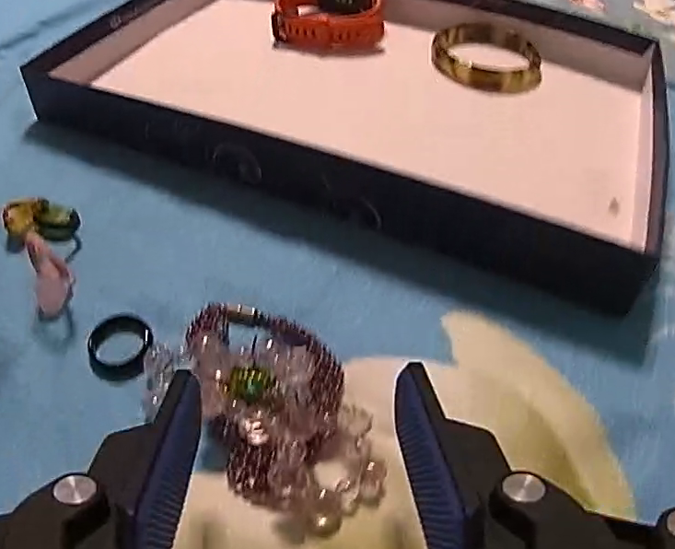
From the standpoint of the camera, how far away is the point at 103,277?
193 millimetres

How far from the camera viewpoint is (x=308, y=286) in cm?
19.1

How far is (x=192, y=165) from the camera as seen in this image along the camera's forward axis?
0.756 ft

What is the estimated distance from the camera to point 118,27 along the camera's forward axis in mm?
293

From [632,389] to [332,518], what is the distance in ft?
0.33

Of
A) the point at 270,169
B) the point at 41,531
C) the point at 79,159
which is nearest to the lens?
the point at 41,531

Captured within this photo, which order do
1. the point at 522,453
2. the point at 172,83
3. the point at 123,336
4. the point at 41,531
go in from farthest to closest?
the point at 172,83 → the point at 123,336 → the point at 522,453 → the point at 41,531

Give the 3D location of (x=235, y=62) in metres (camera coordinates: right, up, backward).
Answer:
(-0.056, 0.117, -0.295)

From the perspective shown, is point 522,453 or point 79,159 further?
point 79,159

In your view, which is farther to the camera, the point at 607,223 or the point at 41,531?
the point at 607,223

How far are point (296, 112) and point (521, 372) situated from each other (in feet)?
0.53

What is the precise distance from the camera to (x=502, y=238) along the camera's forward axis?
0.591ft

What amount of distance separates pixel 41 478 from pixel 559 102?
0.28 metres

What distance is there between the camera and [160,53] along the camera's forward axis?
306 millimetres

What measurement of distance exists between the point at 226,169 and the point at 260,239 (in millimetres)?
38

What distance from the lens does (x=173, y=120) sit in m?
0.21

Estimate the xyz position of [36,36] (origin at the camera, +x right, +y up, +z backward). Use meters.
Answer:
(-0.214, 0.170, -0.338)

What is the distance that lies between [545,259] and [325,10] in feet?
0.78

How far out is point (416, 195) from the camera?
0.606ft

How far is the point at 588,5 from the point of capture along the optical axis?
563mm

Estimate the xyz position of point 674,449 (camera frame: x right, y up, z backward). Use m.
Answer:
(0.104, -0.054, -0.145)

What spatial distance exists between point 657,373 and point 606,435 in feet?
0.11

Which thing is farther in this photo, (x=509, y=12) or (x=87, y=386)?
(x=509, y=12)
